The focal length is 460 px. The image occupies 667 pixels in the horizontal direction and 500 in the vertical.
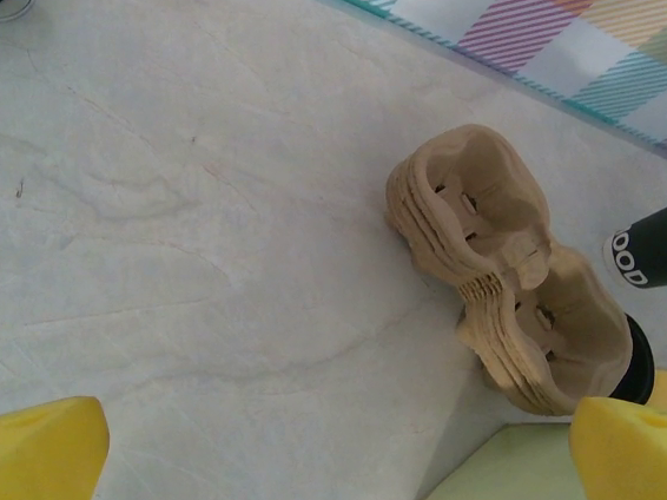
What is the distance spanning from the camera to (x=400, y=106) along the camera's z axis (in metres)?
0.436

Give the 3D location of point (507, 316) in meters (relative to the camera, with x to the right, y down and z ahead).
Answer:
(0.113, 0.043, 0.300)

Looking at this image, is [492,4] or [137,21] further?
[492,4]

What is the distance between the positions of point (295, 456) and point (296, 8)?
0.376 m

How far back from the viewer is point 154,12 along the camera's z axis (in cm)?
35.9

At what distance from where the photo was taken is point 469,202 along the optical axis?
1.218 feet

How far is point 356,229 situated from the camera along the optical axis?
1.214 ft

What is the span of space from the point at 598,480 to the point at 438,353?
0.284m

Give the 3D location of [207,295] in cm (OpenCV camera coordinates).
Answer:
(-8.3, 3.0, 30.5)

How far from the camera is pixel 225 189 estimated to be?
0.335 meters

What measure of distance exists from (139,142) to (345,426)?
242mm

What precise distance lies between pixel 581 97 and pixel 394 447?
495 mm

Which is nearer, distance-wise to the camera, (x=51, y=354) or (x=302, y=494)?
(x=51, y=354)

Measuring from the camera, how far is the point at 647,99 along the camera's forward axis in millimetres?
571

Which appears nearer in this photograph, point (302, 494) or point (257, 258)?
point (302, 494)

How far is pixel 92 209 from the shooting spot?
0.960 feet

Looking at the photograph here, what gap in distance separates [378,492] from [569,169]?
0.401 m

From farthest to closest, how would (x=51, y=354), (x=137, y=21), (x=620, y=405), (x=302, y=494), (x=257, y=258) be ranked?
(x=137, y=21), (x=257, y=258), (x=302, y=494), (x=51, y=354), (x=620, y=405)

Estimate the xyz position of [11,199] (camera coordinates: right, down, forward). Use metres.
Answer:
(-0.193, -0.030, 0.275)

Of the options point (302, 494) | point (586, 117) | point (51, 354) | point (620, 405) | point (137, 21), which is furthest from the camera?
point (586, 117)

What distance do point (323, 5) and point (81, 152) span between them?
0.883ft

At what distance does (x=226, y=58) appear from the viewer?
1.222ft

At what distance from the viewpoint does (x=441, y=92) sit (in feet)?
1.527
